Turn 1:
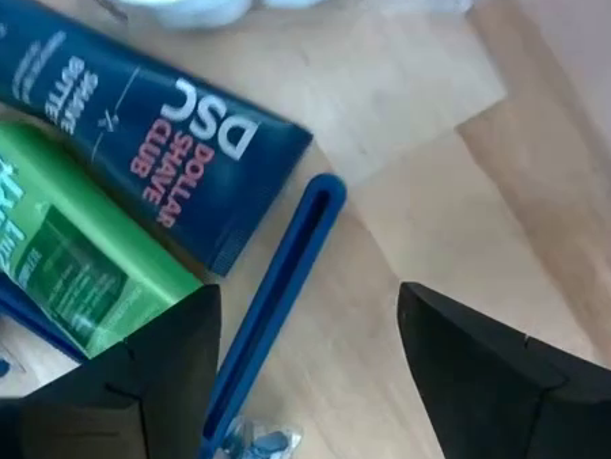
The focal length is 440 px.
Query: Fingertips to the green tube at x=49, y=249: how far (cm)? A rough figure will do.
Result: 7 centimetres.
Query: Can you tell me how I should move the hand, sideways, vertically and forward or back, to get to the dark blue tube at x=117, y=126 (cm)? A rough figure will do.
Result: Left 5 centimetres, then up 4 centimetres, then forward 1 centimetre.
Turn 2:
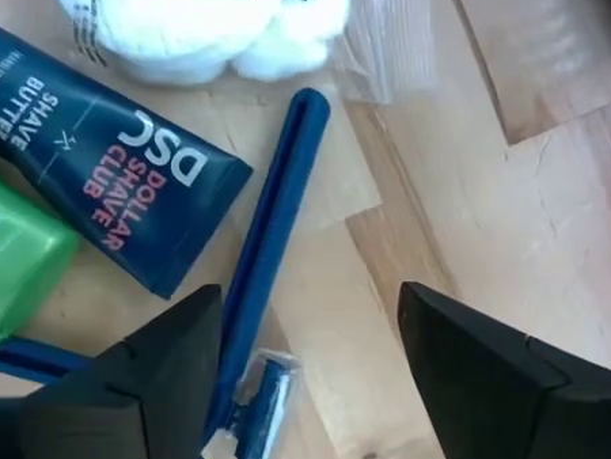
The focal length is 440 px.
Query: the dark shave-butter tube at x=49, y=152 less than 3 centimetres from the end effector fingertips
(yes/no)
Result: No.
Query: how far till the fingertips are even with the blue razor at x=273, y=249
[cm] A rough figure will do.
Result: 2 centimetres.
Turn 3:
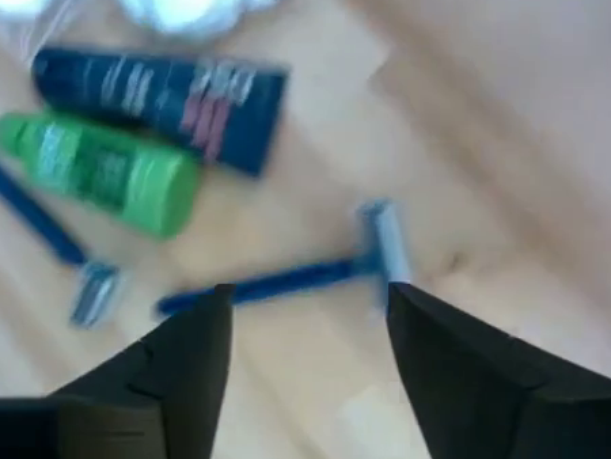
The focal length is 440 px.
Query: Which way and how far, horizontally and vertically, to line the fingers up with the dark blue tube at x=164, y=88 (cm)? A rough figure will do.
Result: Left 5 centimetres, then up 5 centimetres.
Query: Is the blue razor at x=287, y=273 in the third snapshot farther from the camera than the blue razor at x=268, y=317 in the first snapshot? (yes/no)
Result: Yes.
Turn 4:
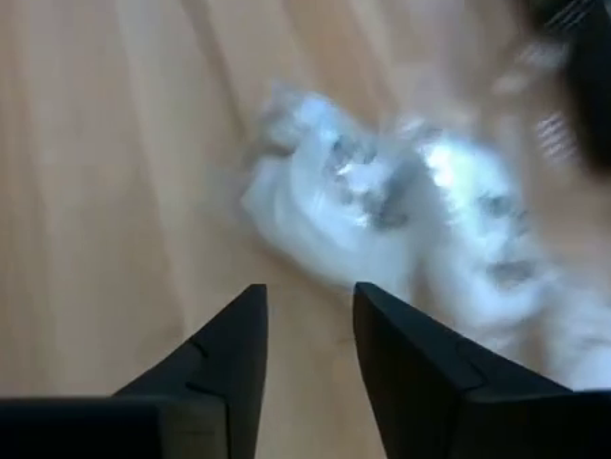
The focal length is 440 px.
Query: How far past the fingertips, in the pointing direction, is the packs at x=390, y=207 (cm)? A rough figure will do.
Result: 6 centimetres.
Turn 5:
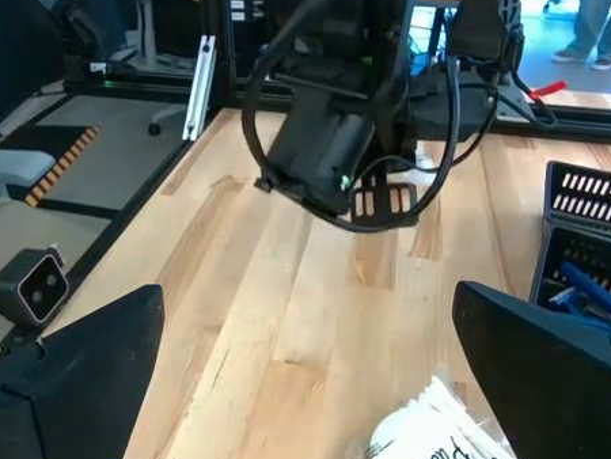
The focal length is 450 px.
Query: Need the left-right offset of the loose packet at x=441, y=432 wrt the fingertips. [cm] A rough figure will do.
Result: Right 9 centimetres.
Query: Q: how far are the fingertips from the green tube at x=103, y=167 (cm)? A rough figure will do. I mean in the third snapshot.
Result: 12 centimetres.
